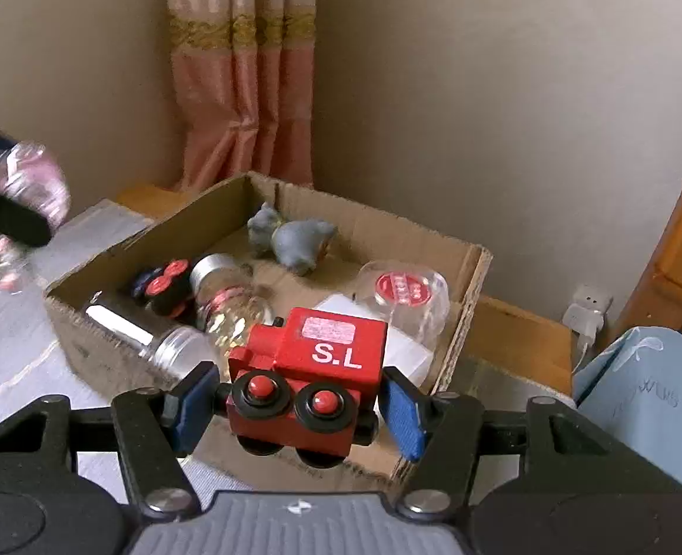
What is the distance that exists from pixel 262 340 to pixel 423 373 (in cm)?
16.0

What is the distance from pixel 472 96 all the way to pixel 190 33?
529 millimetres

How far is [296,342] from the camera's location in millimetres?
137

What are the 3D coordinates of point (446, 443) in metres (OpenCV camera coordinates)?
(0.020, 0.031, 0.077)

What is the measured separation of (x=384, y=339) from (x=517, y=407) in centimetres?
24.3

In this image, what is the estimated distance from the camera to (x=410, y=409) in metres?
0.11

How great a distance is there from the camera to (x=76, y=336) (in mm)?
245

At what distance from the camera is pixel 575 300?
868 millimetres

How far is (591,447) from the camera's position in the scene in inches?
2.83

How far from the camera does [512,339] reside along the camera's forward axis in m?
0.39

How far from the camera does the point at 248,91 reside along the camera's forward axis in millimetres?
647

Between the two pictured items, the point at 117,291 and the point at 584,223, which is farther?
the point at 584,223

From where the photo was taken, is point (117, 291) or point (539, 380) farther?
point (539, 380)

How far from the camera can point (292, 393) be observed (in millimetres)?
127

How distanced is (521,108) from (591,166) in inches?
6.83

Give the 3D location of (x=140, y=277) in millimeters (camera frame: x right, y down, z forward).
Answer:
(-156, 1, 319)

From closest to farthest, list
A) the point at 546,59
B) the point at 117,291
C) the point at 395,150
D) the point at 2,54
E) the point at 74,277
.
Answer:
1. the point at 74,277
2. the point at 117,291
3. the point at 2,54
4. the point at 546,59
5. the point at 395,150
